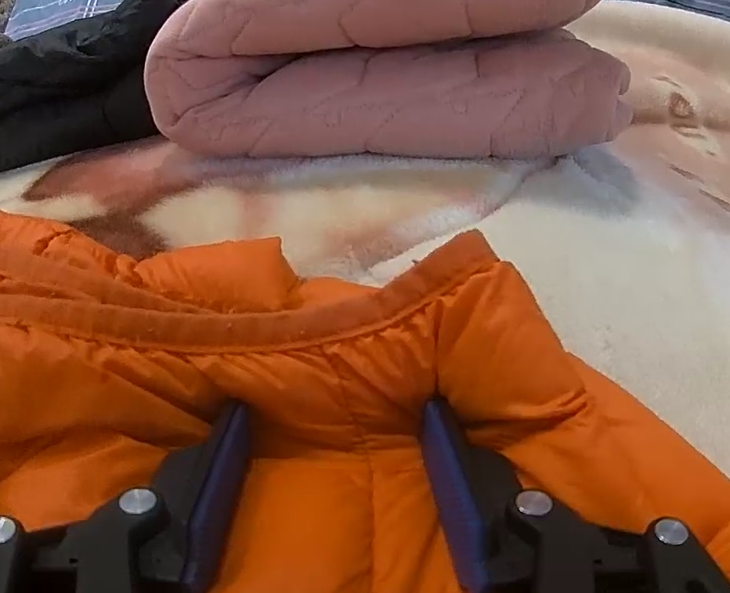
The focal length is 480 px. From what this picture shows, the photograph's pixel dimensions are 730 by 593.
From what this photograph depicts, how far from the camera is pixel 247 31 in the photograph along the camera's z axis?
0.178 metres

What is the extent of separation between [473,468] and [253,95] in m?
0.179

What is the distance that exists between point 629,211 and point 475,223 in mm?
71

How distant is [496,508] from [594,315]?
85 millimetres

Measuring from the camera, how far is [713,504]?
78mm

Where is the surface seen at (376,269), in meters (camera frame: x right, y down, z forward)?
(0.004, -0.009, 0.160)

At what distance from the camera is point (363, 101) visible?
0.633 ft

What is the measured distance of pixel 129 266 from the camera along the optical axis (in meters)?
0.133

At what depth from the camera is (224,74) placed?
19.4cm

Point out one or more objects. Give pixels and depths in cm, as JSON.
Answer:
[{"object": "folded pink quilted garment", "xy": [380, 52], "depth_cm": 19.3}]

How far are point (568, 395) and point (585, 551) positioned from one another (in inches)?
1.73

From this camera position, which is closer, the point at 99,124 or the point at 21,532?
the point at 21,532

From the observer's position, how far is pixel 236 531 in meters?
0.085

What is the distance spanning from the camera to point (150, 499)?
0.074m

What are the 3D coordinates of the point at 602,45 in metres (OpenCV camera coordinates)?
(0.229, -0.235, 0.372)

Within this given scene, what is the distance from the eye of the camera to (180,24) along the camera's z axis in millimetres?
178

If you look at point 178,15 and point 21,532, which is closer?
point 21,532

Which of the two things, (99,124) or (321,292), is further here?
(99,124)
